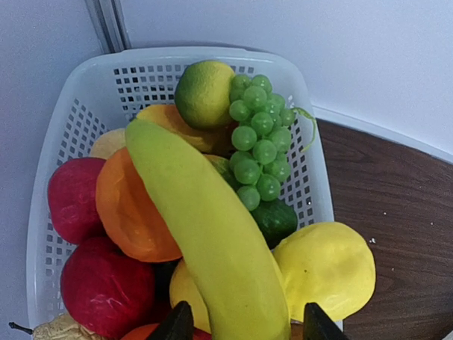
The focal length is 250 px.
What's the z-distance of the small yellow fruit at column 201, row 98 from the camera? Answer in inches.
8.5

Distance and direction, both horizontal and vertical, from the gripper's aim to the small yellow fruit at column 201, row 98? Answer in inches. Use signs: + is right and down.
[-1.6, -2.7]

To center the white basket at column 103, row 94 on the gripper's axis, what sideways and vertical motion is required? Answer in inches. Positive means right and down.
[-6.8, -3.1]

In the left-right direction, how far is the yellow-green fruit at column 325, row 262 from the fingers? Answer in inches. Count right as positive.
1.8

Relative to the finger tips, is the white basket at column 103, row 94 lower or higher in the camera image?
higher

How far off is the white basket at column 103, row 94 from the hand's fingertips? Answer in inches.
11.2

